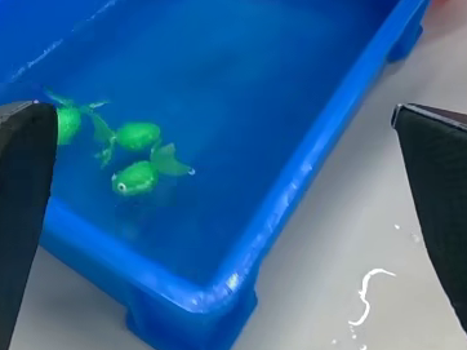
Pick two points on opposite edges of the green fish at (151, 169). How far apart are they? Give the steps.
Physical size ≈ 3.3 cm
Opposite edges: (113, 186), (176, 159)
Size in pixels = √((176 - 113)² + (186 - 159)²) = 69 px
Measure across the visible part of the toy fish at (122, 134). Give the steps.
Physical size ≈ 3.2 cm
Opposite edges: (96, 139), (158, 128)
Size in pixels = √((158 - 96)² + (139 - 128)²) = 63 px
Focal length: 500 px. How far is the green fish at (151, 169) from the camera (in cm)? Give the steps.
Distance from the camera = focal length × physical size / size in pixels = 500 × 3.3 / 69 = 23.9 cm
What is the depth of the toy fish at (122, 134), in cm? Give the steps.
Distance from the camera = focal length × physical size / size in pixels = 500 × 3.2 / 63 = 25.4 cm
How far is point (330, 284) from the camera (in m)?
0.210
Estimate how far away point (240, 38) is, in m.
0.308
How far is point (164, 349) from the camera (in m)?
0.191
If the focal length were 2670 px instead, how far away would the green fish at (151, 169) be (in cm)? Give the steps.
Distance from the camera = focal length × physical size / size in pixels = 2670 × 3.3 / 69 = 127.7 cm
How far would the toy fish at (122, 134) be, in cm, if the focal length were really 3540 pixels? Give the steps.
Distance from the camera = focal length × physical size / size in pixels = 3540 × 3.2 / 63 = 179.8 cm
